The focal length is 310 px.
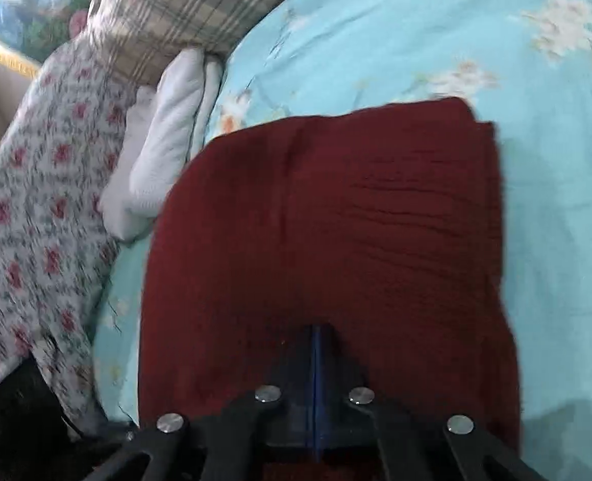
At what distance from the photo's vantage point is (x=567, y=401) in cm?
6.7

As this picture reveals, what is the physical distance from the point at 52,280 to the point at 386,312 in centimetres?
61.1

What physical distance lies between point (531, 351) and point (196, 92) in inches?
22.40

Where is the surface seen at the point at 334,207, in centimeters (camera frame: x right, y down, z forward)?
(1.6, -1.4, 13.2)

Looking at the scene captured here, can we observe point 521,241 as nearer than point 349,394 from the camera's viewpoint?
No

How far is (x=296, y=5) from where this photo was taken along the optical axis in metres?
0.34

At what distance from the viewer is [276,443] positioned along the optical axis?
0.205 ft

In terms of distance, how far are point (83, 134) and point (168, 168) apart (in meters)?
0.31

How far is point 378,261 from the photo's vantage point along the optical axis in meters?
0.12

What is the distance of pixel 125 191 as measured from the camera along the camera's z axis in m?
0.49

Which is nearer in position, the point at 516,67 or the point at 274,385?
the point at 274,385

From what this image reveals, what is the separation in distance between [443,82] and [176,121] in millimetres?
434

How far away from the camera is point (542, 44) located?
0.375 ft

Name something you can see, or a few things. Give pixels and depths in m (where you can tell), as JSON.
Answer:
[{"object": "sweater", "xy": [331, 221], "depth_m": 0.130}, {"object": "rose-print cover", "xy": [30, 221]}]

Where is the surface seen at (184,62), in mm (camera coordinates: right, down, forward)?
(-209, -326, 483)

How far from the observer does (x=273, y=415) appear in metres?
0.07

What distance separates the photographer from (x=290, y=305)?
0.405ft

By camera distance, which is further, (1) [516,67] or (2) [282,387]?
(1) [516,67]
